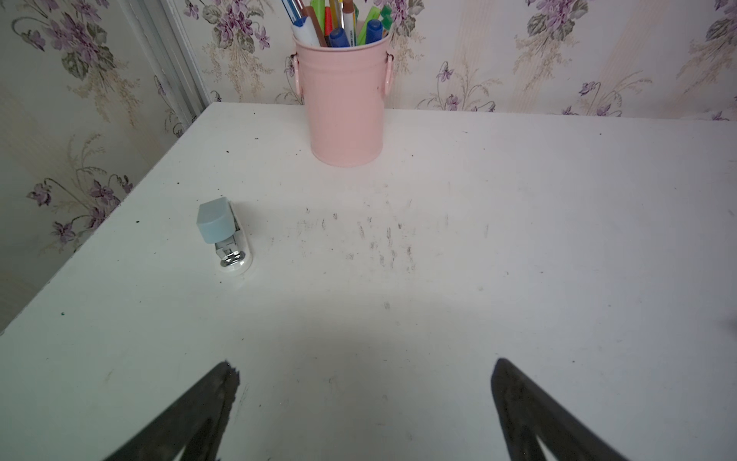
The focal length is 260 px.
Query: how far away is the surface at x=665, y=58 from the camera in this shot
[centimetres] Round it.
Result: approximately 37 centimetres
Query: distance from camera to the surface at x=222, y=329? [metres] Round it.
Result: approximately 0.19 metres
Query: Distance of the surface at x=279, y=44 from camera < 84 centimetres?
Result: yep
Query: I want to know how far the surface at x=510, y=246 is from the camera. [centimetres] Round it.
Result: approximately 23 centimetres
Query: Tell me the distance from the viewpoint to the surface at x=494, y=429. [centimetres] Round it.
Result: approximately 15 centimetres
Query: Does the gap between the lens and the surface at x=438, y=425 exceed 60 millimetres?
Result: yep
